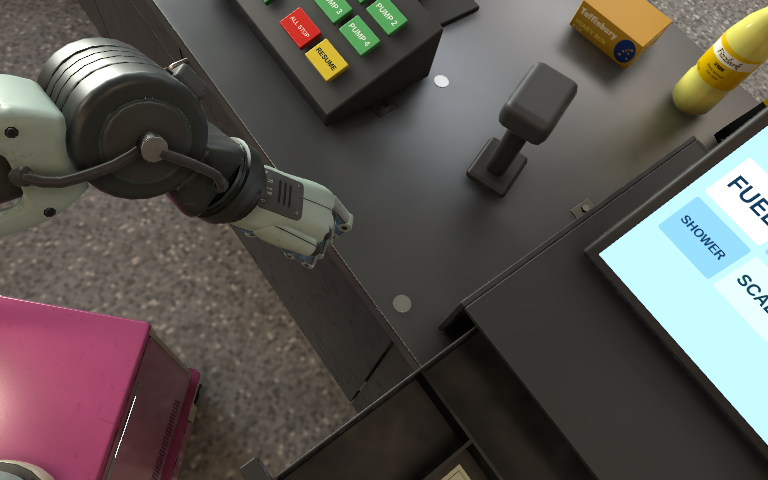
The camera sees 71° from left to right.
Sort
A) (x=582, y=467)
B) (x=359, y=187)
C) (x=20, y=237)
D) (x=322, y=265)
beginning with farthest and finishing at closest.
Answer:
1. (x=20, y=237)
2. (x=322, y=265)
3. (x=359, y=187)
4. (x=582, y=467)

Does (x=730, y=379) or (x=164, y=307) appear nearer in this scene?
(x=730, y=379)

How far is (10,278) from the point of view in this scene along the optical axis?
1.495m

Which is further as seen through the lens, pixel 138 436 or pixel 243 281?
pixel 243 281

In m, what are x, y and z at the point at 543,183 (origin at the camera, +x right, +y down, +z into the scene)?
(0.242, -0.086, 0.817)

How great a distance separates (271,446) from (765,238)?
1242 millimetres

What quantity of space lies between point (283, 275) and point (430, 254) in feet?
1.939

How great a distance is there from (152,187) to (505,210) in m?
0.563

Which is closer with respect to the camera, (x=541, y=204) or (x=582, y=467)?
(x=582, y=467)

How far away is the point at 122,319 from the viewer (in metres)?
0.897

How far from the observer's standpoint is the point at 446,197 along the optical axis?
0.782 meters

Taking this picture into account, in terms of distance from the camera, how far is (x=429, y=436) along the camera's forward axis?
618mm

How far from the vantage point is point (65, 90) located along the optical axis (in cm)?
29.2

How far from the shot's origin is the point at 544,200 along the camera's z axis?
80.5 centimetres

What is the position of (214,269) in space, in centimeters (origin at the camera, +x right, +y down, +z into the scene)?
(-50.1, 8.7, 159.3)

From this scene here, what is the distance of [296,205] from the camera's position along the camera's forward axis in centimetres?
42.6

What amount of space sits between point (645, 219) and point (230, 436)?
1205mm

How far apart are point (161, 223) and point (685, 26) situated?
7.522ft

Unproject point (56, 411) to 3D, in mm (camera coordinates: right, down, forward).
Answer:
(-502, 263, 826)

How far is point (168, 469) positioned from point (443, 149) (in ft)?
3.171

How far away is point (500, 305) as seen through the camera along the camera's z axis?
0.605m

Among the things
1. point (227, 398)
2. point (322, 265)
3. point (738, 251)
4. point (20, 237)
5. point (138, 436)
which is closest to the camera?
point (738, 251)

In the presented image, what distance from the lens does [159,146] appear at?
301 mm
